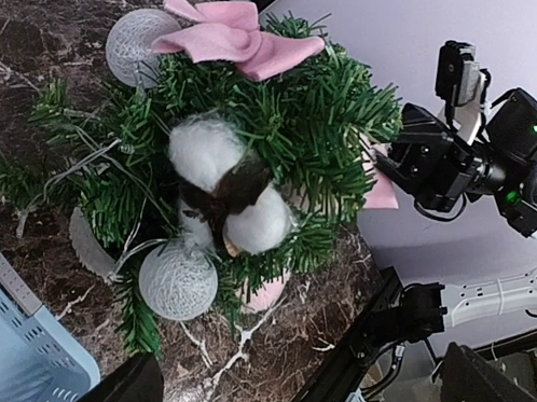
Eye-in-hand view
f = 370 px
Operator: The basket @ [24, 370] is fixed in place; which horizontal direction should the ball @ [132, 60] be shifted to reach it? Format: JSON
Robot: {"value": "left"}
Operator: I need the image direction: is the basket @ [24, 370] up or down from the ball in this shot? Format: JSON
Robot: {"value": "down"}
